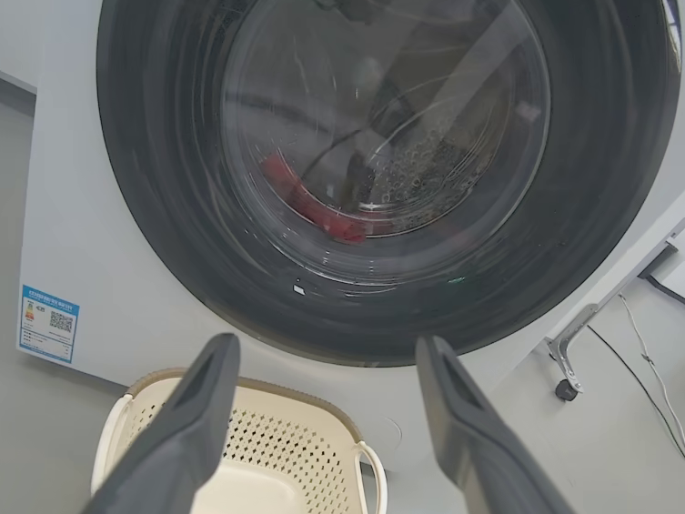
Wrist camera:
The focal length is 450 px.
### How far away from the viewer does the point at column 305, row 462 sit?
552 millimeters.

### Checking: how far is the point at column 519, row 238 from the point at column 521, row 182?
53 millimeters.

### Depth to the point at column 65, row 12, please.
342 millimeters.

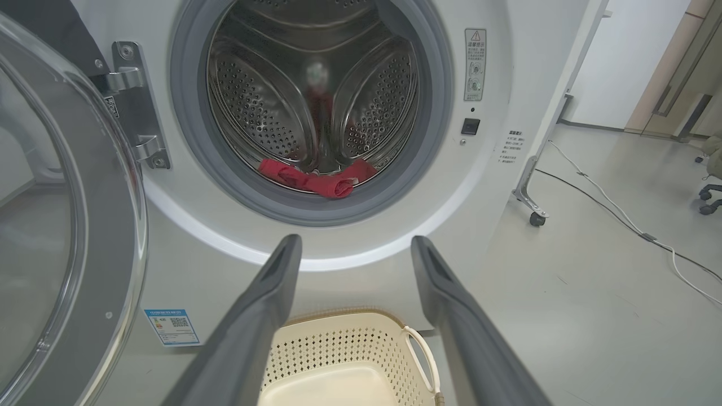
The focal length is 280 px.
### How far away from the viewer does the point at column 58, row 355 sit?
193 millimeters.

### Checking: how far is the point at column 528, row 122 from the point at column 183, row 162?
427 millimeters.

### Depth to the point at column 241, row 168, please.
374 millimeters.

